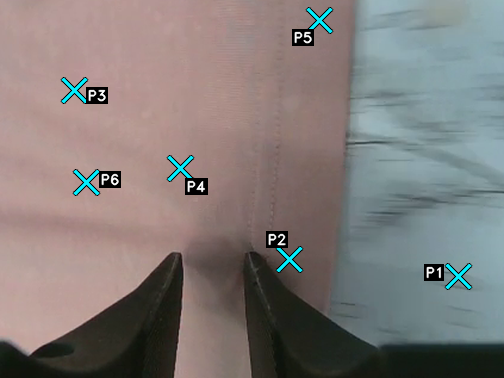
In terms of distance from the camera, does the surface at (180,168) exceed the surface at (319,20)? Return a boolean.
true
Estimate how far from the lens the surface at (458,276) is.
Approximately 12.9 cm.
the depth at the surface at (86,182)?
The depth is 17.2 cm.
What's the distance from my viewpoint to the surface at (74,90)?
It's about 16.5 cm away.
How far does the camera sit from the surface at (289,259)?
It's roughly 14.8 cm from the lens.
